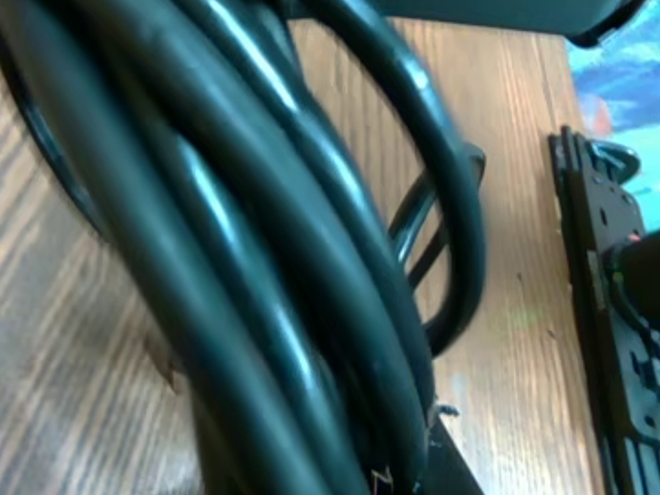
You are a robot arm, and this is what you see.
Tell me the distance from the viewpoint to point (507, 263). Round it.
15 in.
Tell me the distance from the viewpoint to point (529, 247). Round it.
16 in.
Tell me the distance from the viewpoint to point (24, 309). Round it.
8 in.
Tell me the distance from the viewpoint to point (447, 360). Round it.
12 in.
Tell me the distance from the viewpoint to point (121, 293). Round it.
9 in.
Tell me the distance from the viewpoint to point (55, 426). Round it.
8 in.
